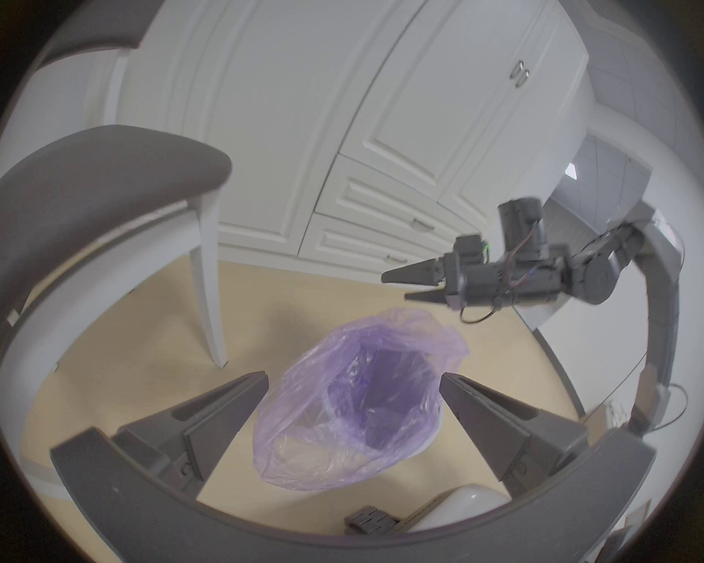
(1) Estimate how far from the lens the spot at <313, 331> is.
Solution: Approximately 56.5 cm.
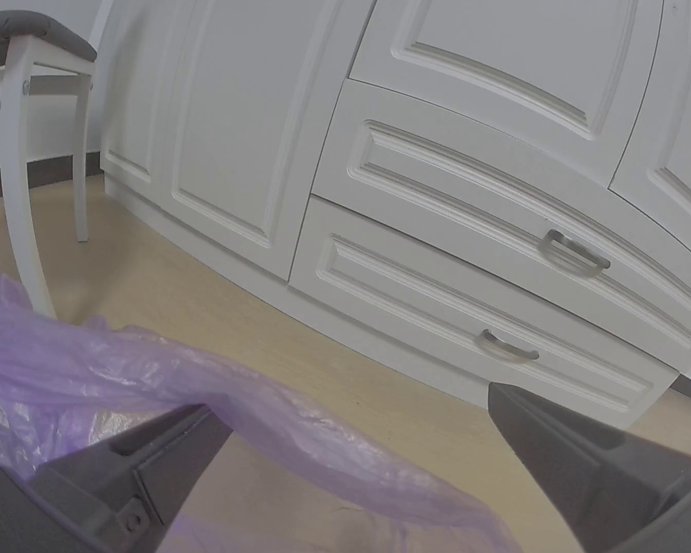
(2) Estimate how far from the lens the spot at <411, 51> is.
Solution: Approximately 27.4 cm.
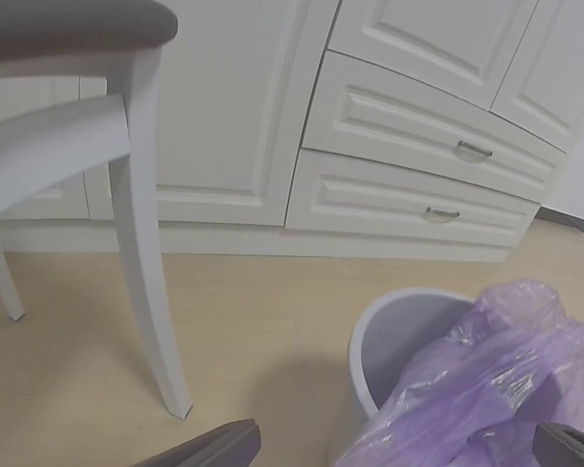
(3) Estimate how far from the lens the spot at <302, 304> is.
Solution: Approximately 60.4 cm.
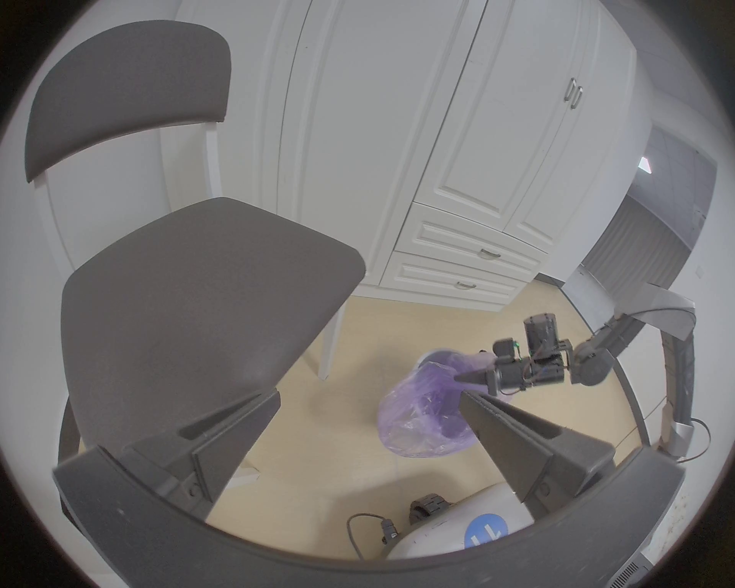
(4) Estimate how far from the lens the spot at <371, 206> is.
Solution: Approximately 56.8 cm.
